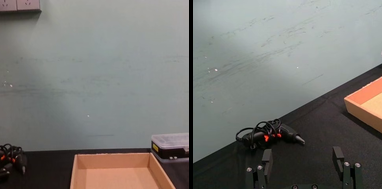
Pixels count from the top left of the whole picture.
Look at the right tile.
Which one is farther, camera-wise: the spot at (224,150) or the spot at (335,13)?
Answer: The farther one is the spot at (335,13).
What's the depth to the spot at (362,34)?
Answer: Close to 75.3 cm.
Of the spot at (205,123) and the spot at (365,149), which has the smaller depth?
Answer: The spot at (365,149).
Estimate how far from the lens the spot at (341,123) is.
Answer: That's 34.2 cm.
What depth does the camera see the spot at (286,22) at?
Answer: It's about 65.0 cm away.
